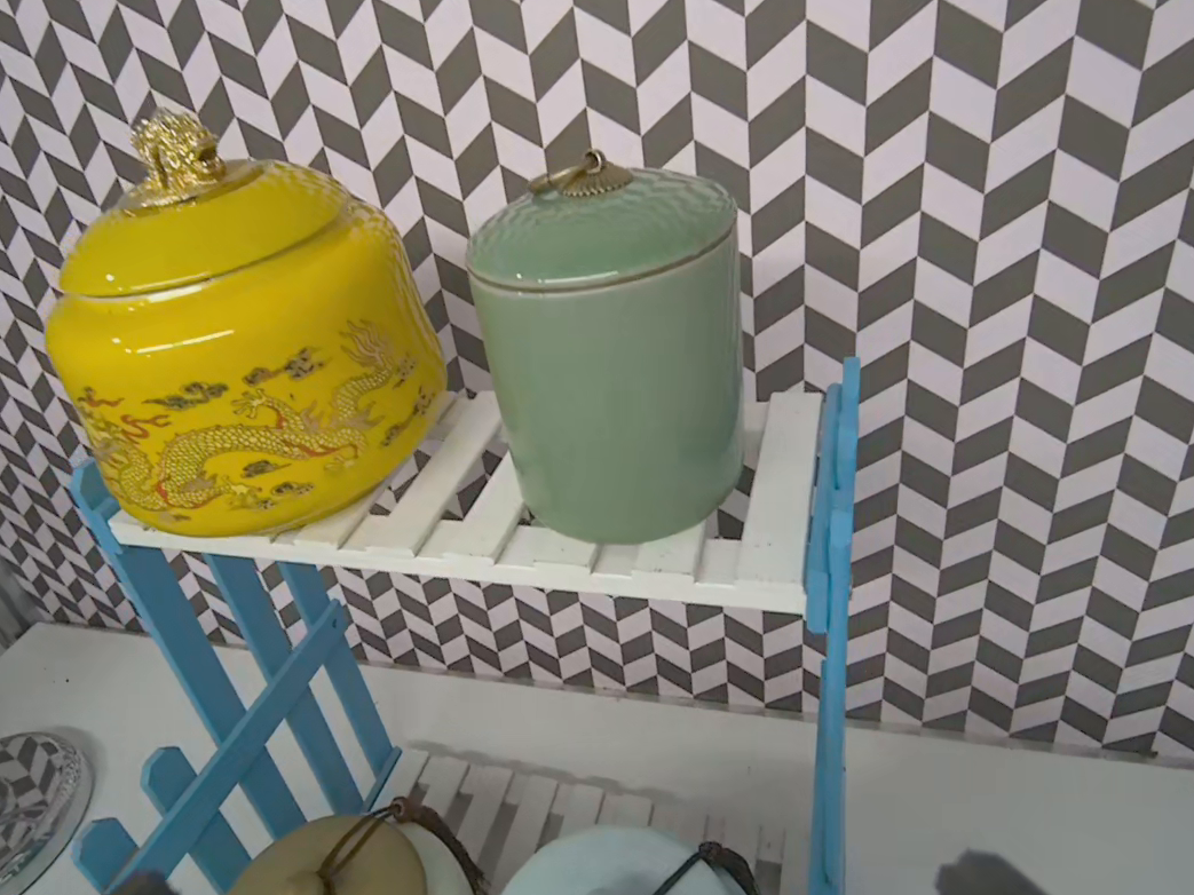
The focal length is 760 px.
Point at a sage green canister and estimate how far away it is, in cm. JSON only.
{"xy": [607, 271], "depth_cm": 19.3}
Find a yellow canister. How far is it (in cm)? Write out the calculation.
Pixel: (240, 339)
Edge pixels: (156, 526), (329, 179)
Apparent size = sqrt((329 - 156)^2 + (526 - 179)^2) = 388 px
Actual size ≈ 12.7 cm
Distance from the camera = focal length * actual size / apparent size = 760 * 12.7 / 388 = 24.9 cm
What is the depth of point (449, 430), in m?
0.320
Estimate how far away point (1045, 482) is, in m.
0.386
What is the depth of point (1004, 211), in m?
0.331
